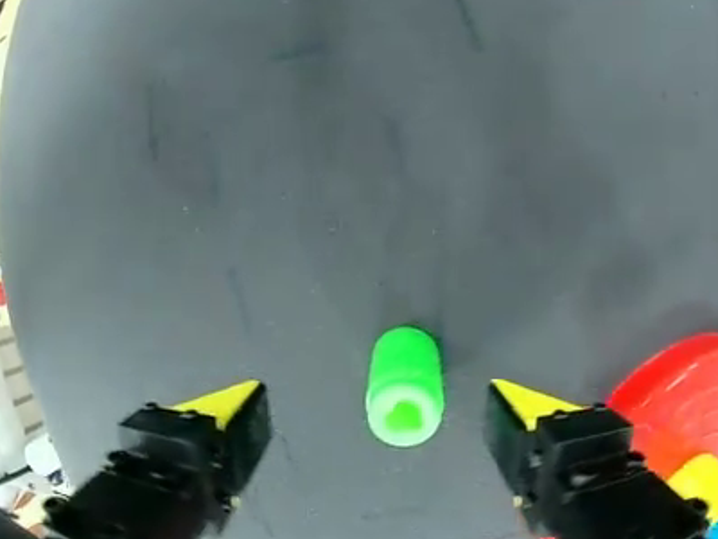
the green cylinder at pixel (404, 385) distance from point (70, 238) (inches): 8.3
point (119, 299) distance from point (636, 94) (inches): 11.2
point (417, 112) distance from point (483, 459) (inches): 6.3
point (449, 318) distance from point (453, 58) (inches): 4.4
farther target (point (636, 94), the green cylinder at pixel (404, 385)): point (636, 94)
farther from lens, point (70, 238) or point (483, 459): point (70, 238)
